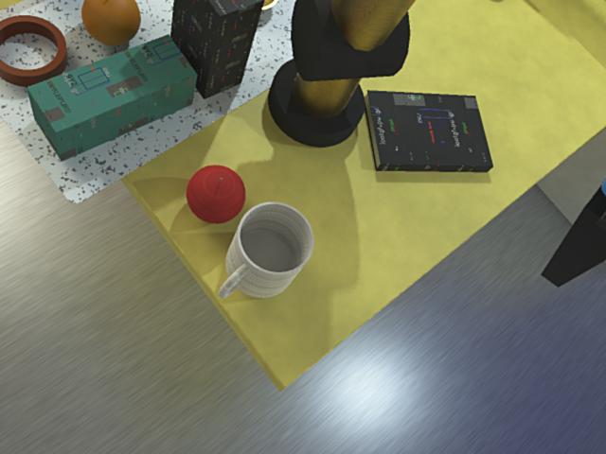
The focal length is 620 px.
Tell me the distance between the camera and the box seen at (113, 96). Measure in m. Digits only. 0.747
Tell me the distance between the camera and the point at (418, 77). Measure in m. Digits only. 0.980
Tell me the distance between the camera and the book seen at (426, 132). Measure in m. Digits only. 0.916
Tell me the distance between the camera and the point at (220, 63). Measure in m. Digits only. 0.802
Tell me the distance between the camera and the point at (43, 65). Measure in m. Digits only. 0.818
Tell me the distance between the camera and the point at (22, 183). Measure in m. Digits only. 1.496
